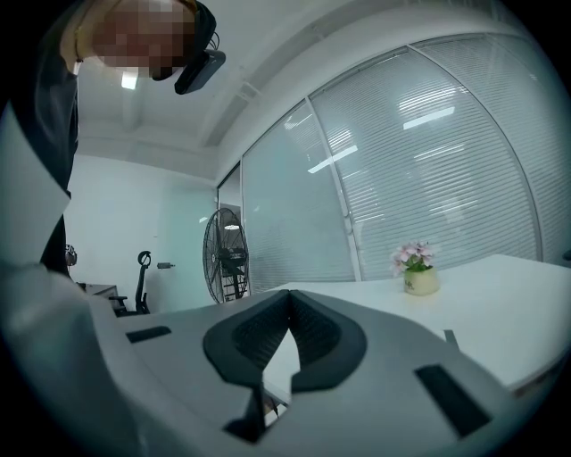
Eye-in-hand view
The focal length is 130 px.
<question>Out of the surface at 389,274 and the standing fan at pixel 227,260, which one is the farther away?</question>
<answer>The standing fan at pixel 227,260</answer>
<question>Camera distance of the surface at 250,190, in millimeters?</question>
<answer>1416 mm</answer>
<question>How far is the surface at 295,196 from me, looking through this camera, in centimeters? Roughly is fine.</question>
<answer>99 cm</answer>
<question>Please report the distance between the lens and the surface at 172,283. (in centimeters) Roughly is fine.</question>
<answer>136 cm</answer>
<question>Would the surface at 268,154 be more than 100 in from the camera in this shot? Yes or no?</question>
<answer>No</answer>
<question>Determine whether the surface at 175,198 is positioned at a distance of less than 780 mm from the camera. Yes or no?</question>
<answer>No</answer>
